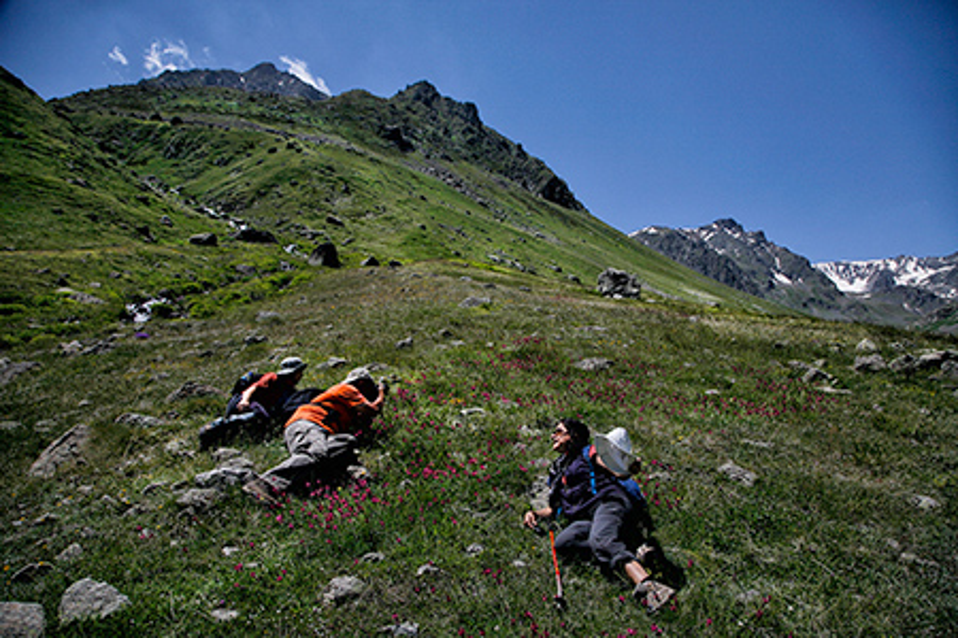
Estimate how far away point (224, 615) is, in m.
5.207
